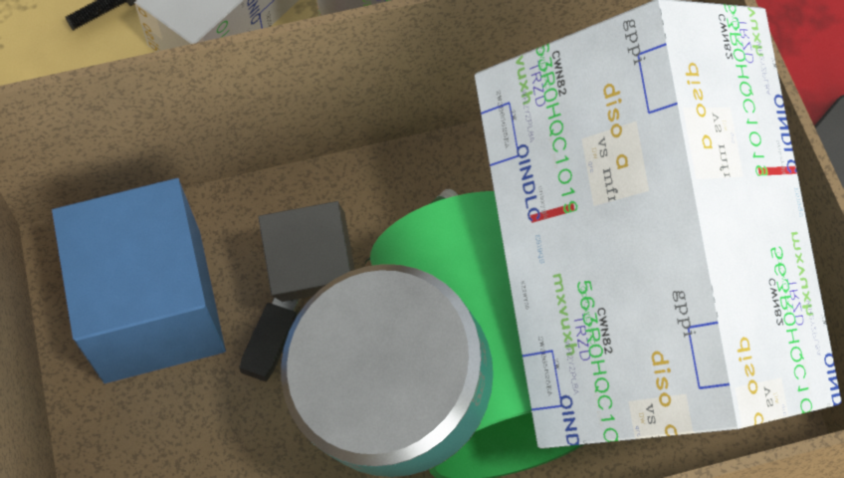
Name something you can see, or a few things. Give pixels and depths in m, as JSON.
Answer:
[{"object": "can", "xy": [387, 370], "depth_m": 0.563}, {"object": "plug", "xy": [269, 340], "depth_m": 0.696}]

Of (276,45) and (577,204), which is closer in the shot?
(577,204)

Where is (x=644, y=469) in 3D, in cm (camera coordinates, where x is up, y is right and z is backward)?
(-11.2, 10.8, -67.3)

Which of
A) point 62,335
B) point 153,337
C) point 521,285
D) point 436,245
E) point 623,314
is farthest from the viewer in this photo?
point 62,335

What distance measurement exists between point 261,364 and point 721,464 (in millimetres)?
243

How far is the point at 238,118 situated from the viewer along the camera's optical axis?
2.304 ft

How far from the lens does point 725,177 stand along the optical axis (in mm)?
515

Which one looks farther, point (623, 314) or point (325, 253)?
point (325, 253)

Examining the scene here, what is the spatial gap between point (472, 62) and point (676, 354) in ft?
0.824

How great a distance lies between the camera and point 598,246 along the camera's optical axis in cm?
53.8

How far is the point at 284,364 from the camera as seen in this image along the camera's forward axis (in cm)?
57.6

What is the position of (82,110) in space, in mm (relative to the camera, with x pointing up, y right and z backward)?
(62, -162, -662)

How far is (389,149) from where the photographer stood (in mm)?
757

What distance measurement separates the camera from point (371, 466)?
0.557 meters

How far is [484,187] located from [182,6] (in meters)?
0.192

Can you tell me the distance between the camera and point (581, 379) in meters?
0.549

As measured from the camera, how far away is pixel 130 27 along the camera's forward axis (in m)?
0.801

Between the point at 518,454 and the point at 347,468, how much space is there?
0.276 feet
